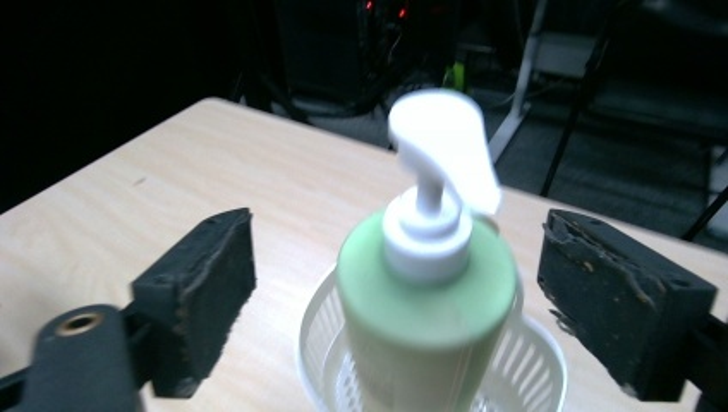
Query: How much distance separates the camera from point (206, 213)? Answer in cm. Answer in a sentence.
Result: Measured from the camera, point (206, 213) is 46.8 cm away.
Query: How much distance separates the camera from point (558, 131)? Answer in cm. Answer in a sentence.
Result: Measured from the camera, point (558, 131) is 159.8 cm away.
Query: How much distance separates the camera from point (613, 277)? Answer in cm. Answer in a sentence.
Result: Measured from the camera, point (613, 277) is 7.0 cm away.
Query: How much distance separates the camera from point (577, 201)? Answer in cm. Answer in a sentence.
Result: Measured from the camera, point (577, 201) is 128.7 cm away.
Query: How much distance separates the camera from point (272, 347)? Answer in cm. Answer in a sentence.
Result: Measured from the camera, point (272, 347) is 33.4 cm away.
Query: How much distance separates the camera from point (62, 306)? Answer in cm. Answer in a sentence.
Result: Measured from the camera, point (62, 306) is 38.2 cm away.
